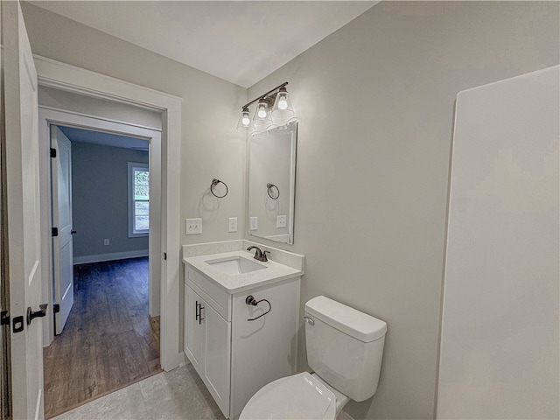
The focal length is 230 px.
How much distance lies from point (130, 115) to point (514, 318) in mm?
3035

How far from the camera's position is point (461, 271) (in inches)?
34.2

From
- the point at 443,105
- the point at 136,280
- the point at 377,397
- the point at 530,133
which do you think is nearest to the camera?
the point at 530,133

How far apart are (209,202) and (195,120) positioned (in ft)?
2.20

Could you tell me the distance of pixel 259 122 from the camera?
6.50ft

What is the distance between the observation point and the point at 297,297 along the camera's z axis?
1.64m

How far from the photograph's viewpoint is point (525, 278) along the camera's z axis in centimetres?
72

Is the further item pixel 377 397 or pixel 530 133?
pixel 377 397

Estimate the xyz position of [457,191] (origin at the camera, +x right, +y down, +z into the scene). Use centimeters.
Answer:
(68, -7, 89)

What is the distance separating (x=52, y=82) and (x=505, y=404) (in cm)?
254

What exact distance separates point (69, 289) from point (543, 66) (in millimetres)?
3939

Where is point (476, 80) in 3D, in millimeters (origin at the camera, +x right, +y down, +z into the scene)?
(749, -492, 884)

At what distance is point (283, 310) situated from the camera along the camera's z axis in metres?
1.55

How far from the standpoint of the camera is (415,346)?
1.07 meters

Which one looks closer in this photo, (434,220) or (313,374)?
(434,220)

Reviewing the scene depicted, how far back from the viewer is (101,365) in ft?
6.09

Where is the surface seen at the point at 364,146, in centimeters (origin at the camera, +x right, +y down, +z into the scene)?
(46, -35, 126)

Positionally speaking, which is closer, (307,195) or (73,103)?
(307,195)

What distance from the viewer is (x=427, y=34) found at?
1018 millimetres

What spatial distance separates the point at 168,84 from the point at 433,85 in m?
1.73

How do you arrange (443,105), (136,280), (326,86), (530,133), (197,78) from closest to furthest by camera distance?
1. (530,133)
2. (443,105)
3. (326,86)
4. (197,78)
5. (136,280)

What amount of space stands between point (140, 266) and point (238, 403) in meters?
4.03

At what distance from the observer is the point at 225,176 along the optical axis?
2.05 m
